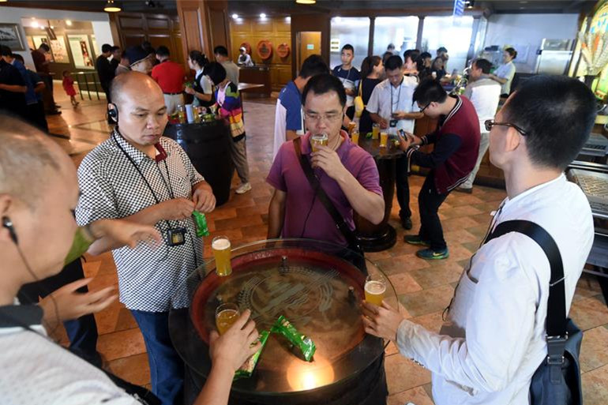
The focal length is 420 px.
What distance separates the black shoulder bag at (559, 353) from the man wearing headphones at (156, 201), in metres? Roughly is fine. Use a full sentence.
As the crow flies, the black shoulder bag at (559, 353) to the man wearing headphones at (156, 201) is 1.22 meters.
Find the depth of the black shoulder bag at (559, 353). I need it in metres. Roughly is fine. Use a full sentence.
Measured from the camera, the black shoulder bag at (559, 353) is 1.03 meters away.
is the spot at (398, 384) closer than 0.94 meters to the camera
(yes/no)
no
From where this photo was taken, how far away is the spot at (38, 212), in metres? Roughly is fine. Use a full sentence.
The depth of the spot at (38, 212) is 0.70 meters.
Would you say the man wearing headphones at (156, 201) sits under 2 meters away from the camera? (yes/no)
yes
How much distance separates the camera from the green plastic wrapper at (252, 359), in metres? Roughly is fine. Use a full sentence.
The scene depth at the green plastic wrapper at (252, 359) is 1.08 meters.
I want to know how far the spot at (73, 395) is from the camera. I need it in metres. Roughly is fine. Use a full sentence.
The spot at (73, 395) has a depth from the camera of 0.65 meters.
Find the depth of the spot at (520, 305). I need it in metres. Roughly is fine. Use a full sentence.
The camera is separated from the spot at (520, 305) by 0.93 meters.
